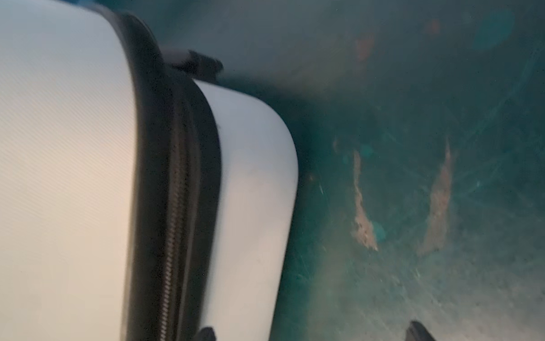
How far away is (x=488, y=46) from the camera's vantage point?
0.459 ft

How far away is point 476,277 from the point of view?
0.143 m

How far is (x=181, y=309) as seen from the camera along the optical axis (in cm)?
14.8

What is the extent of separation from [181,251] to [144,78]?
0.074 metres

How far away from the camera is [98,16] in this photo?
0.148m

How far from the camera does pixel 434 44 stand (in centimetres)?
15.6

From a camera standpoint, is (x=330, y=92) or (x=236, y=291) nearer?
(x=236, y=291)

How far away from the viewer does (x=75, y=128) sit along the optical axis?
123mm

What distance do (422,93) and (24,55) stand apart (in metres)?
0.176

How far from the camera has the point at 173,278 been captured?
14.5 centimetres

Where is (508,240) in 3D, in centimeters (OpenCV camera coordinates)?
(11.3, 3.2, 13.5)

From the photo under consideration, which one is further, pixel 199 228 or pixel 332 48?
pixel 332 48

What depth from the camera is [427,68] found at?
0.158 m

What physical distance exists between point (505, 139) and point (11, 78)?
0.669 ft

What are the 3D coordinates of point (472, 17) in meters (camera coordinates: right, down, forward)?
(0.101, -0.072, 0.144)

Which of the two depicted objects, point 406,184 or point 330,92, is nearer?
point 406,184

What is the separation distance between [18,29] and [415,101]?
177mm
